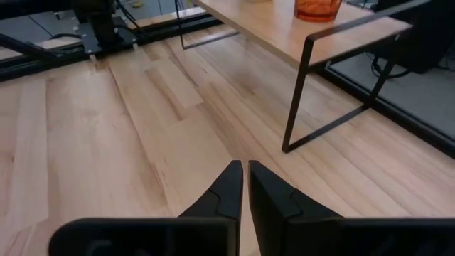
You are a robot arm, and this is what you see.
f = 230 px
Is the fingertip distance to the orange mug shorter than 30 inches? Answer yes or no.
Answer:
yes
